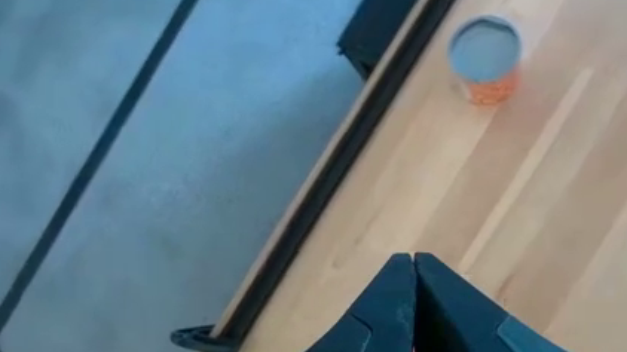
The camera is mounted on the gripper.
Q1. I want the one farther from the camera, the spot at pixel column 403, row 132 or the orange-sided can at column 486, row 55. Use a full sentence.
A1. Looking at the spot at pixel column 403, row 132 and the orange-sided can at column 486, row 55, the one further back is the spot at pixel column 403, row 132.

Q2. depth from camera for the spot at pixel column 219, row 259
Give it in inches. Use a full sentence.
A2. The camera sees the spot at pixel column 219, row 259 at a depth of 60.6in.

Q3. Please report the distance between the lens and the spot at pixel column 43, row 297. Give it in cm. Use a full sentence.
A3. The spot at pixel column 43, row 297 appears at a camera distance of 180.7cm.

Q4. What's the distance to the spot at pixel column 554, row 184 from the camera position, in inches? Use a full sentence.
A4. From the viewpoint of this photo, the spot at pixel column 554, row 184 is 16.6in away.

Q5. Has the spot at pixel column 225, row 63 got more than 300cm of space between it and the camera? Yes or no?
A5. No.

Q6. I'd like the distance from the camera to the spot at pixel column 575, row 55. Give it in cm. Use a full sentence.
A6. In camera coordinates, the spot at pixel column 575, row 55 has a depth of 43.8cm.

